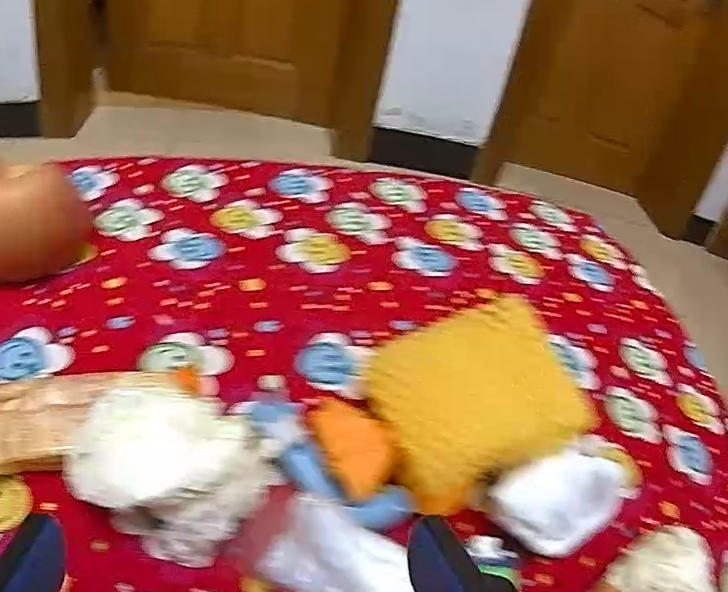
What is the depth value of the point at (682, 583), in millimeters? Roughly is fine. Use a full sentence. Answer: Along the camera's viewing axis, the point at (682, 583) is 166 mm out.
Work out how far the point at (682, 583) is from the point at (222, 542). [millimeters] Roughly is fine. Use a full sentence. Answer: The distance separating the point at (682, 583) and the point at (222, 542) is roughly 181 mm.
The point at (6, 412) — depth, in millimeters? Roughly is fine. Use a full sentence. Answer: The camera sees the point at (6, 412) at a depth of 175 mm.
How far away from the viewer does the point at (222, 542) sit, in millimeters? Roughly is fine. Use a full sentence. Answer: The distance between the lens and the point at (222, 542) is 180 mm.
